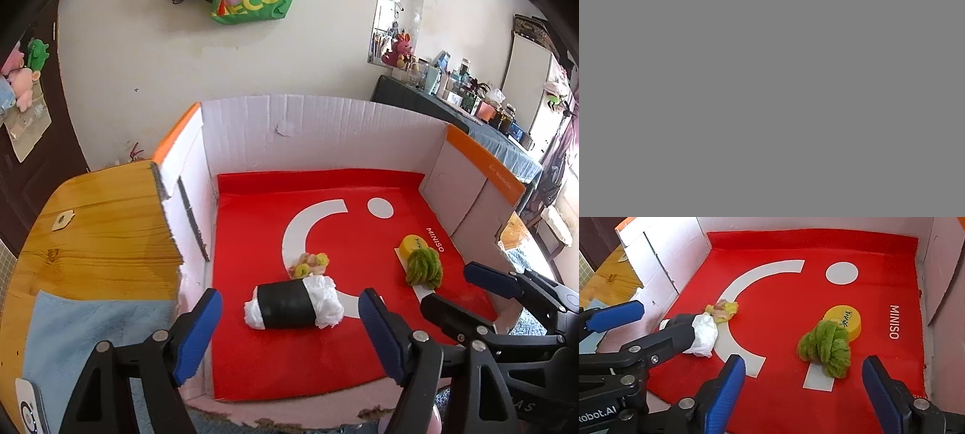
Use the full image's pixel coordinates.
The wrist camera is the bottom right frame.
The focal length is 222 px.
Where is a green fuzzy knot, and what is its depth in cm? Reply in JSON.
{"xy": [826, 348], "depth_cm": 14.2}
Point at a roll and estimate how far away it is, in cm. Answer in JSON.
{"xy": [703, 337], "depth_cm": 16.4}
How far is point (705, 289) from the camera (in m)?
0.236
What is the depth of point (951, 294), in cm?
13.3
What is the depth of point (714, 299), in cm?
22.3
